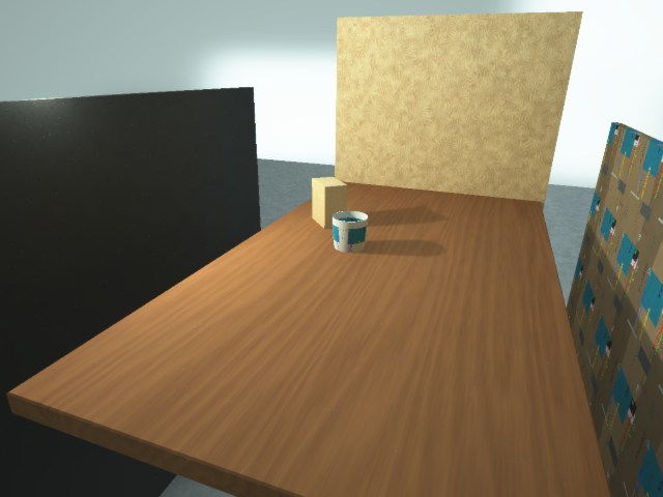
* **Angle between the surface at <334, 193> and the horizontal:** 90 deg
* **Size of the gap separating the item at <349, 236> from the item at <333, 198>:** 3.2 inches
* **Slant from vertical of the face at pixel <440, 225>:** 90 deg
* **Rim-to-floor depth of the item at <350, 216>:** 2.5 inches
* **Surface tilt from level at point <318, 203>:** 90 deg
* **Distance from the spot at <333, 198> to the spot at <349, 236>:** 6.0 inches
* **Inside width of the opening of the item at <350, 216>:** 2.6 inches
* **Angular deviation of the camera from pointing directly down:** 68 deg
